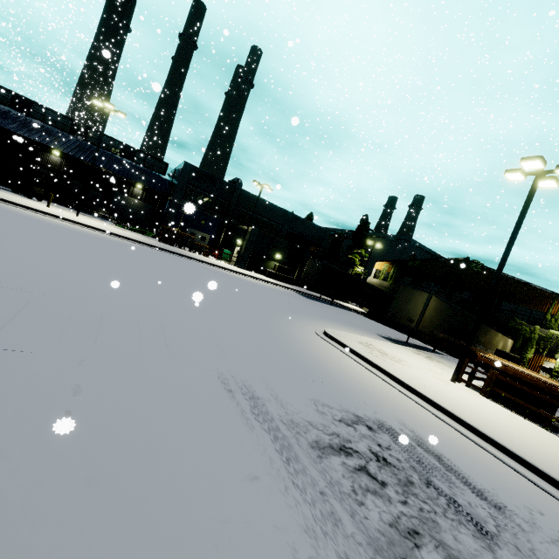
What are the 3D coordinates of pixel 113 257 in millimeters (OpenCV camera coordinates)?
(-8457, -1138, 14281)

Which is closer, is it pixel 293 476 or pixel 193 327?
pixel 293 476

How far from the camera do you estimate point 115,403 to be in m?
4.00

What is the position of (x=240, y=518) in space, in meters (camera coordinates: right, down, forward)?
(-0.41, 2.54, 2.97)

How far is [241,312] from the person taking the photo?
1240 cm

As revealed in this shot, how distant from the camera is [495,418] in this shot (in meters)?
9.22

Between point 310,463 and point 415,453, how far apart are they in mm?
2776

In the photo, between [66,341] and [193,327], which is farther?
[193,327]

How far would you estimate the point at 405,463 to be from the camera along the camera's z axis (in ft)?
16.9

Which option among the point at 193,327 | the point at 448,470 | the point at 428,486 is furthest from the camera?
the point at 193,327

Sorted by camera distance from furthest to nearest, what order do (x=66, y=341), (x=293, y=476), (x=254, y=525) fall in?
1. (x=66, y=341)
2. (x=293, y=476)
3. (x=254, y=525)

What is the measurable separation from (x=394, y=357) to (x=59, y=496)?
13143mm

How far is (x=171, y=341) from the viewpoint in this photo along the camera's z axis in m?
6.72

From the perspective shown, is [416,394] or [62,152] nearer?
[416,394]

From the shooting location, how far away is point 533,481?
6.23m

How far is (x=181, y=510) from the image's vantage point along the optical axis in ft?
9.32

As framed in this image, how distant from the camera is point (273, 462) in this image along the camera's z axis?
396 cm

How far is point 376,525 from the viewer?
11.6 feet

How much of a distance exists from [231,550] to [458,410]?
8725 mm

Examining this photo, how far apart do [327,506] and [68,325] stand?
574 centimetres

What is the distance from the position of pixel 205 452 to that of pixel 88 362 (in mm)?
2659

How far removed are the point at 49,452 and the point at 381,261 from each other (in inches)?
1690

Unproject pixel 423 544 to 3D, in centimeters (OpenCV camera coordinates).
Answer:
(180, 332, 350)
